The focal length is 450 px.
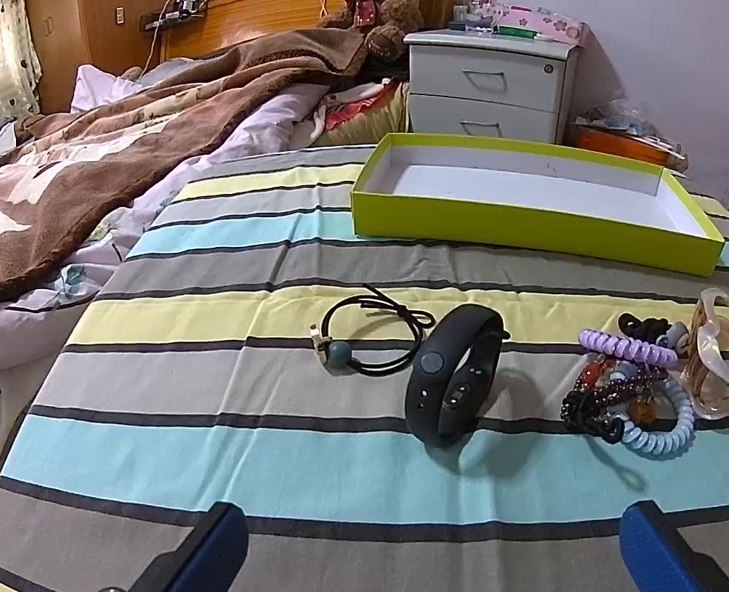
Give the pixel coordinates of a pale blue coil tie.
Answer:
(664, 432)

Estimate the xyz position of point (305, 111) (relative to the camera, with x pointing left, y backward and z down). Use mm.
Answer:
(141, -941, -416)

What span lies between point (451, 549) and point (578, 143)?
4.251 ft

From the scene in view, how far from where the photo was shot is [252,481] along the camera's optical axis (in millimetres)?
174

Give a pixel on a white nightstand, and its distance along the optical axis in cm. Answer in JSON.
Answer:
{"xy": [490, 87], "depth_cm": 98.9}

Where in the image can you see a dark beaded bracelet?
(606, 396)

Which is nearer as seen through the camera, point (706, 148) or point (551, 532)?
point (551, 532)

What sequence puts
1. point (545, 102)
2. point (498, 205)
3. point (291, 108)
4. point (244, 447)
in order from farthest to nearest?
point (545, 102), point (291, 108), point (498, 205), point (244, 447)

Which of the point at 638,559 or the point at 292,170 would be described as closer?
the point at 638,559

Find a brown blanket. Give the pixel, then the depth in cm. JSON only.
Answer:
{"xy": [75, 181], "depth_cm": 65.8}

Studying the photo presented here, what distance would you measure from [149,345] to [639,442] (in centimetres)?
27.1

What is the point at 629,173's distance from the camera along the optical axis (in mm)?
375

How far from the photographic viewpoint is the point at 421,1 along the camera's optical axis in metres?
1.24

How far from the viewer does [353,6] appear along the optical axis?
116.5cm

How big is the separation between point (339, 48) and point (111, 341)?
1149 millimetres

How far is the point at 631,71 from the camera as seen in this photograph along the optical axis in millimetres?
1122

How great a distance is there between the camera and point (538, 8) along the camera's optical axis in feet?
3.80

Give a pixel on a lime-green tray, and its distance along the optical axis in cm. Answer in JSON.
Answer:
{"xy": [534, 235], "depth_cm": 28.8}

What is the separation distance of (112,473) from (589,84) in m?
1.54

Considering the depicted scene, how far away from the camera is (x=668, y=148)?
1.07m

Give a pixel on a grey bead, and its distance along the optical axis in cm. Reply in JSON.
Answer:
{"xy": [340, 353], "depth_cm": 21.9}

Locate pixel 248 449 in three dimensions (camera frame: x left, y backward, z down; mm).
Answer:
(53, -187, 66)

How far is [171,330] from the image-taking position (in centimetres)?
26.0
